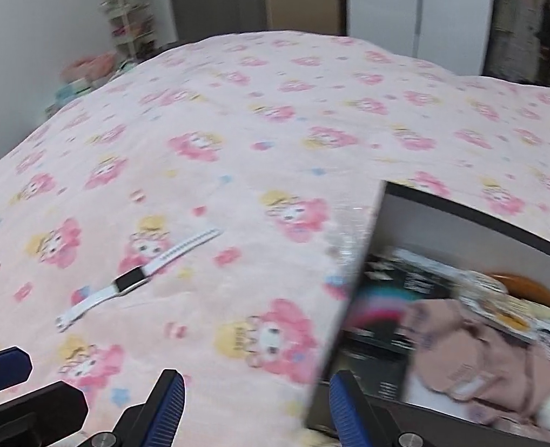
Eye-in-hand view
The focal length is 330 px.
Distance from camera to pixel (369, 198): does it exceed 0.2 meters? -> Yes
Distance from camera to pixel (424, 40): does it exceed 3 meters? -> No
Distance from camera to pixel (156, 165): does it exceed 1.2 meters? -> No
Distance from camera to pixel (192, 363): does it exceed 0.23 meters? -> Yes
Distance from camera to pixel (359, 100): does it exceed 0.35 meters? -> Yes
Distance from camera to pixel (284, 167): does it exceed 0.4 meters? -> Yes
